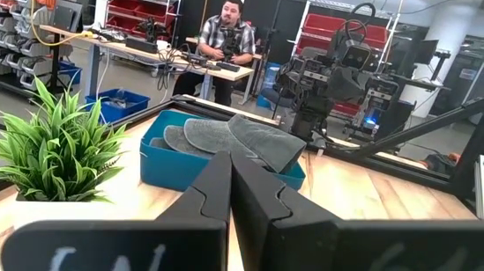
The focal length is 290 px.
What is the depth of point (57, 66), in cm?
288.2
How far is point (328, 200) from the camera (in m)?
0.536
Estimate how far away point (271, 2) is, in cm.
374.3
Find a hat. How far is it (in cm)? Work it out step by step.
Location: (242, 135)
Edges: (186, 122), (298, 155)
Size in the image = √((298 − 186)² + (155 − 122)²) = 117 px
Real size ≈ 19.6 cm
Depth = focal length × real size ÷ size in the image = 290 × 19.6 ÷ 117 = 48.6 cm
